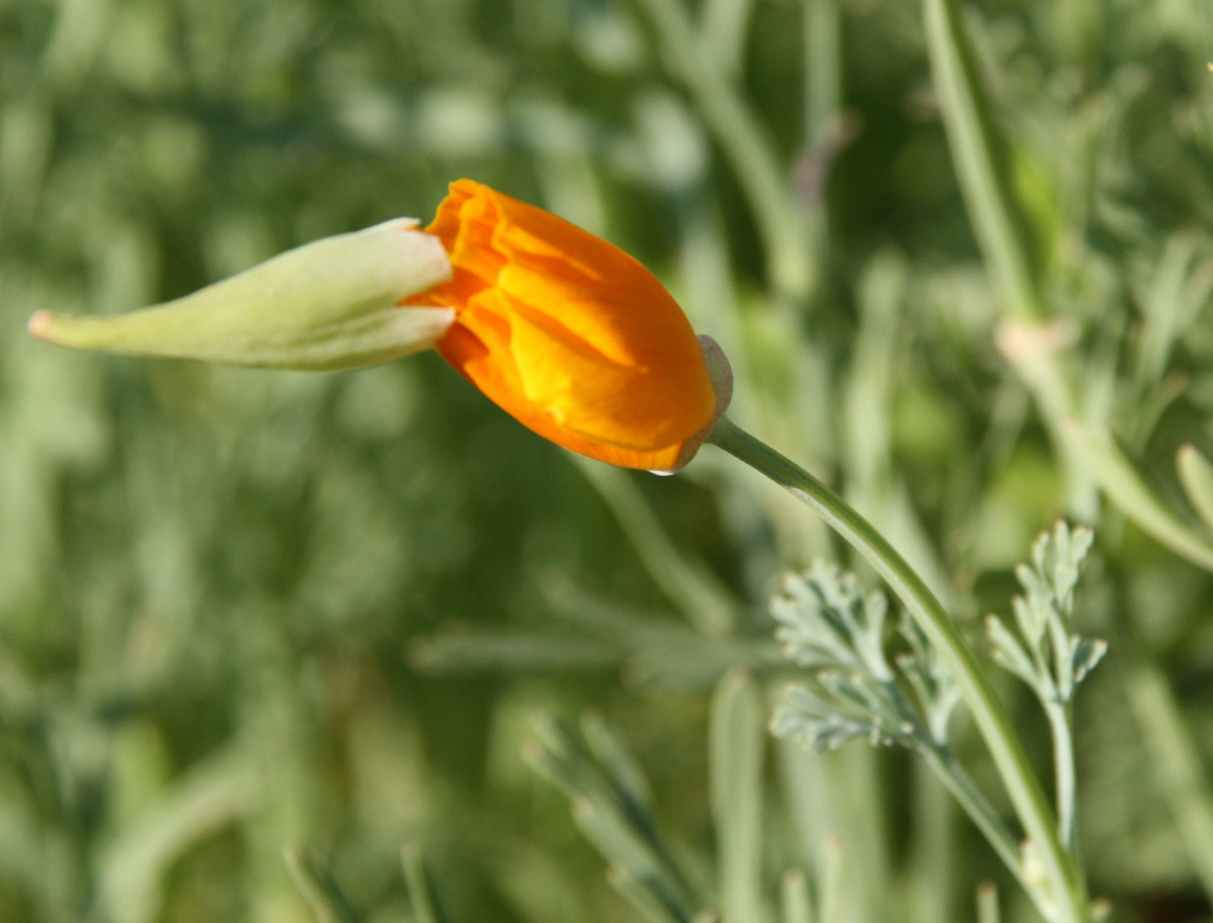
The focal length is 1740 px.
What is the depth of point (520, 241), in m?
0.123
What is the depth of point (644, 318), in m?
0.126
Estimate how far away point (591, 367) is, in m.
0.123
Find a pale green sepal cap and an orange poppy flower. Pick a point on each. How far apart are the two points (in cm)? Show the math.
Pale green sepal cap: pixel (288, 309), depth: about 11.6 cm
Orange poppy flower: pixel (466, 311), depth: about 12.4 cm
Difference in the image plane: about 1.1 cm
Depth difference = 12.4 - 11.6 = 0.8 cm
Straight-line distance = sqrt(difference in the image plane^2 + depth difference^2) = sqrt(1.1^2 + 0.8^2) = 1.4 cm
